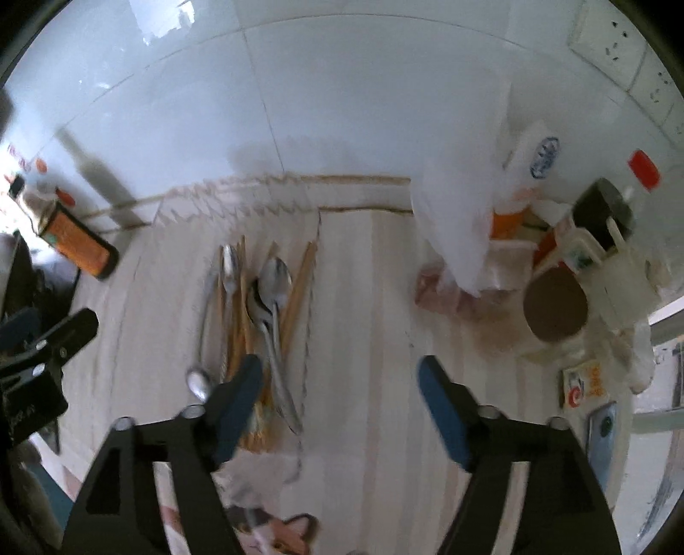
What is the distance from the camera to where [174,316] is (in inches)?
10.72

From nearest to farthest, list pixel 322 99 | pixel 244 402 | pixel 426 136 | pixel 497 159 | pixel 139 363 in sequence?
pixel 244 402, pixel 497 159, pixel 322 99, pixel 426 136, pixel 139 363

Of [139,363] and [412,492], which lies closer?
[412,492]

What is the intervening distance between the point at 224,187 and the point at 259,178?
4.6 cm

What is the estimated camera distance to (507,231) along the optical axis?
179 mm

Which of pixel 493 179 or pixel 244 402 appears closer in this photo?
pixel 244 402

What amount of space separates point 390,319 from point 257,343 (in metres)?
0.14

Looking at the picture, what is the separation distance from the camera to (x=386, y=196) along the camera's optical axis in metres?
0.28

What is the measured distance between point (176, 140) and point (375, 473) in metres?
0.40

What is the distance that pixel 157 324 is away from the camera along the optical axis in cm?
27.0

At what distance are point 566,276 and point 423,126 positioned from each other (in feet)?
0.58

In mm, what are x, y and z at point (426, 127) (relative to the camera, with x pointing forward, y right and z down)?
(200, 78, -149)

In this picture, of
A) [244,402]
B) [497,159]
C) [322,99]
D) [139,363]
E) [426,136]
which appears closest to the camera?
[244,402]

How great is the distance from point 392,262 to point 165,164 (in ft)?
0.97

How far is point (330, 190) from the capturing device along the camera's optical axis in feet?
0.92

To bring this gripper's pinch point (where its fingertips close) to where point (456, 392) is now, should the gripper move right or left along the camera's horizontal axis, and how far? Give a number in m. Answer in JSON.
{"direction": "right", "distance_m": 0.041}

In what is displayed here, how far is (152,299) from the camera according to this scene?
28.2 cm

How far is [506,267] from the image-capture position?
0.588 ft

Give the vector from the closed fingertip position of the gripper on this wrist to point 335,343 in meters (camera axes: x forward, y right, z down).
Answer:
(0.124, -0.006, 0.015)

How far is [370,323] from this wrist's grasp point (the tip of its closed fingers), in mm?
133

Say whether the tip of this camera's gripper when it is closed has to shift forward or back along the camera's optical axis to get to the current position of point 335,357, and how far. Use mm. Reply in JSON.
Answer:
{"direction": "forward", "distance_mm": 120}

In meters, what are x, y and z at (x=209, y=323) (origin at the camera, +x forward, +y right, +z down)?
(0.266, -0.146, 0.038)

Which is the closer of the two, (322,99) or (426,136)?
(322,99)

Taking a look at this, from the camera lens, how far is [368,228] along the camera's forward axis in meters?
0.30

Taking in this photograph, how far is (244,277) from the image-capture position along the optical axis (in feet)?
0.91

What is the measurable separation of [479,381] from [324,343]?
0.16 metres

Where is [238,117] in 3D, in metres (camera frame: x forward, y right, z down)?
(0.195, -0.096, -0.161)
